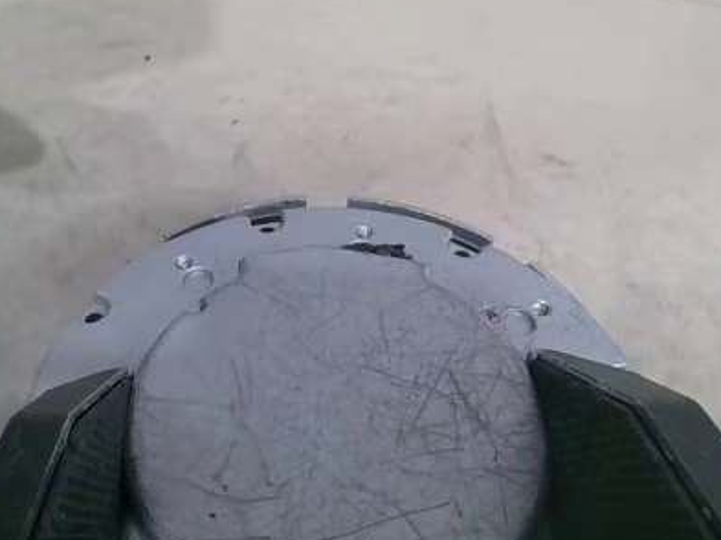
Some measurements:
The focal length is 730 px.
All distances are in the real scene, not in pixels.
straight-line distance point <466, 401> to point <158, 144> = 4.7 in
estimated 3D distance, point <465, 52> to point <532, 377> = 5.4 in
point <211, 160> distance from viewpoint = 7.1 in
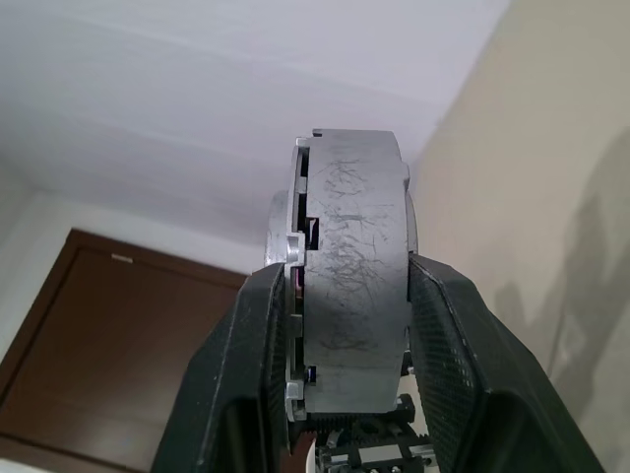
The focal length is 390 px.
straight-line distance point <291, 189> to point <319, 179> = 0.3 in
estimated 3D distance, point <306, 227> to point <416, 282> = 1.2 in
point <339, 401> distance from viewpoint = 4.2 in
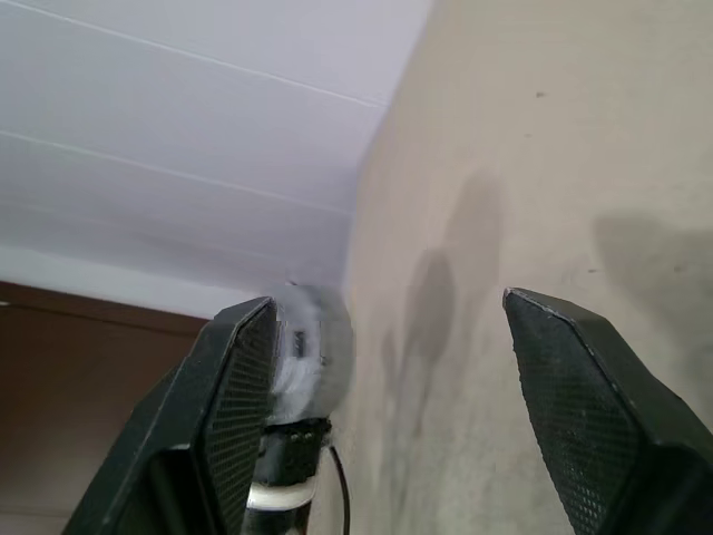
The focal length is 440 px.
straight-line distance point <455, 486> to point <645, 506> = 8.7 in
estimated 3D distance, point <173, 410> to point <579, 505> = 2.7 in
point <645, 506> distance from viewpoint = 2.4 in
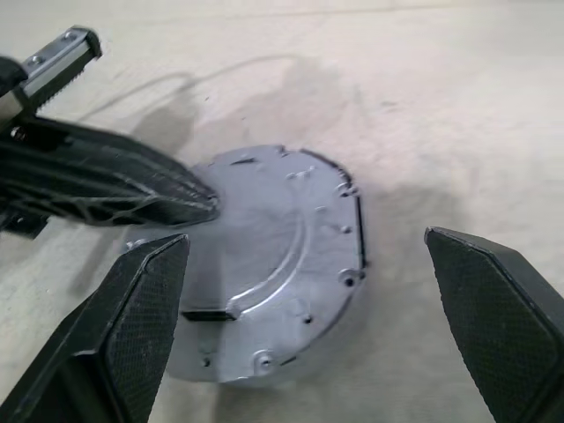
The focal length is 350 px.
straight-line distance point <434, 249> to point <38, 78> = 6.2 in
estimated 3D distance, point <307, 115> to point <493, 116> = 3.6 in
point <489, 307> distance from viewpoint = 2.8 in
